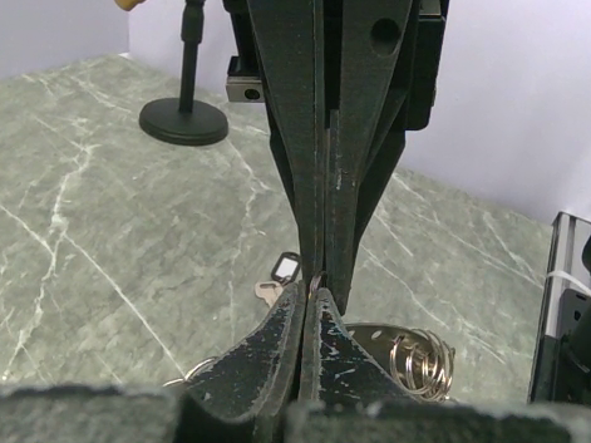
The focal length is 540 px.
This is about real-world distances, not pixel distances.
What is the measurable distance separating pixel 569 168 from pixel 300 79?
0.629m

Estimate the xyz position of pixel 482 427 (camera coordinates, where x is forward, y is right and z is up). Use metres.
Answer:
(0.032, 0.011, -0.013)

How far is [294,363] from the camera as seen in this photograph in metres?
0.093

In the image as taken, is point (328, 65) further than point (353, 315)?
No

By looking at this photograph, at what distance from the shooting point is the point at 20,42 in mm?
726

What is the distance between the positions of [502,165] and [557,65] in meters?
0.142

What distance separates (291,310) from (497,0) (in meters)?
0.623

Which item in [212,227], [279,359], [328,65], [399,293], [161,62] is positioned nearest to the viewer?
[279,359]

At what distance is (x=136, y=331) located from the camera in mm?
412

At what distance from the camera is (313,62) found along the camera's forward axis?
14.9 cm

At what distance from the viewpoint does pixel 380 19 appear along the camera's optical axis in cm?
14.5

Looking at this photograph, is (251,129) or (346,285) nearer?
(346,285)

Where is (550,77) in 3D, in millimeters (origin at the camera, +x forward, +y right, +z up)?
(637, 308, 175)

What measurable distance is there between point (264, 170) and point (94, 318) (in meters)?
0.294

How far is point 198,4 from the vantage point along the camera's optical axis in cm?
62.3

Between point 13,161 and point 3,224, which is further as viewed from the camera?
point 13,161

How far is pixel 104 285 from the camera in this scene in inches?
17.60

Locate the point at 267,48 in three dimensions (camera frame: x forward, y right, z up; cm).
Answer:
(15.0, -0.7, 4.7)

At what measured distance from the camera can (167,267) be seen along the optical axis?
18.81 inches

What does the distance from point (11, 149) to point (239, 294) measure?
310 millimetres

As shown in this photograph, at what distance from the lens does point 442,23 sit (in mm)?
171

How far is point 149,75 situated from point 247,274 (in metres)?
0.456

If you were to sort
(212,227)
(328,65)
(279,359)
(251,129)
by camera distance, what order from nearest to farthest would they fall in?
1. (279,359)
2. (328,65)
3. (212,227)
4. (251,129)
